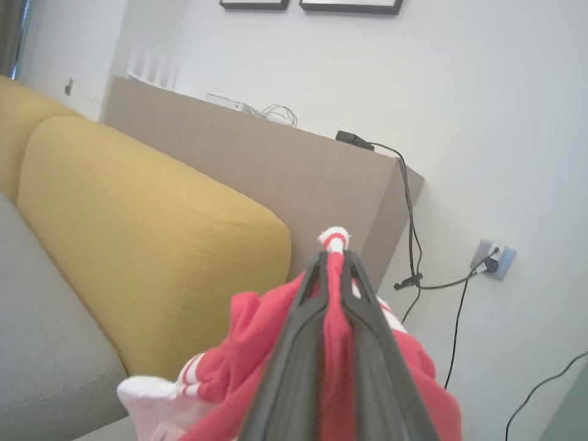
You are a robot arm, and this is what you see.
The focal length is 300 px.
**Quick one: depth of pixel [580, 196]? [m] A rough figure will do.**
0.60 m

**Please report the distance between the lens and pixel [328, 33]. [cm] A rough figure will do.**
108 cm

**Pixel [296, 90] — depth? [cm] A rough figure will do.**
115 cm

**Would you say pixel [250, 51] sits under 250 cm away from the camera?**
Yes

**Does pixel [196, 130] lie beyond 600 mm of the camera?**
Yes

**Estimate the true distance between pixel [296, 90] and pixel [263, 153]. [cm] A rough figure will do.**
38 cm

